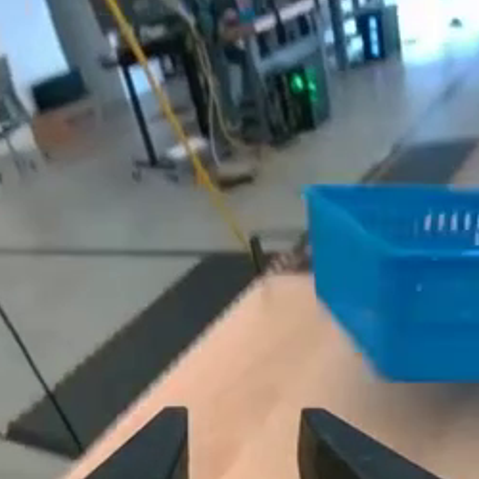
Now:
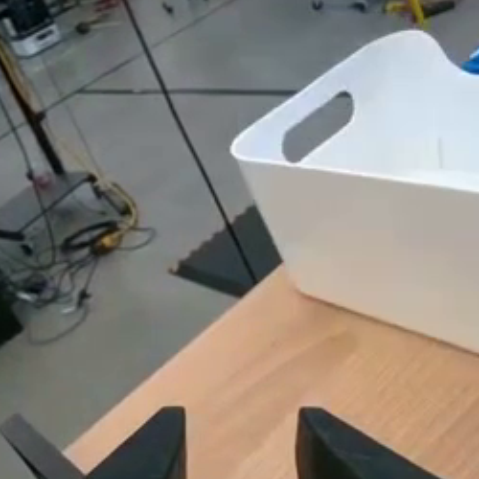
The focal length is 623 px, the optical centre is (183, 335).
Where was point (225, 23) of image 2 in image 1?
[52, 190]
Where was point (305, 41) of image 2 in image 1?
[127, 207]
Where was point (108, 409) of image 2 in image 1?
out of view
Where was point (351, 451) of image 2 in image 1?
on the gripper
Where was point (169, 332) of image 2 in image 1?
out of view
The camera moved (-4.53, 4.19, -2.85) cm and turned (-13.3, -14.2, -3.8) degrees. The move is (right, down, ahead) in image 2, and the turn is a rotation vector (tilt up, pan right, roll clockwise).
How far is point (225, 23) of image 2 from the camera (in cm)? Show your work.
Same point in image 1: (52, 190)
Lens distortion: small
Corrected for the turn = (52, 190) rotated by (13.3, 14.2, 3.8) degrees = (220, 26)
Disparity in x = 220 − 225 = -5 px, too small to triangulate
Depth by eye ≈ 471.6 cm
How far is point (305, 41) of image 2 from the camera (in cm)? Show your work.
Same point in image 1: (127, 207)
Lens distortion: small
Corrected for the turn = (127, 207) rotated by (13.3, 14.2, 3.8) degrees = (299, 44)
Disparity in x = 299 − 305 = -6 px, too small to triangulate
Depth by eye ≈ 372.1 cm
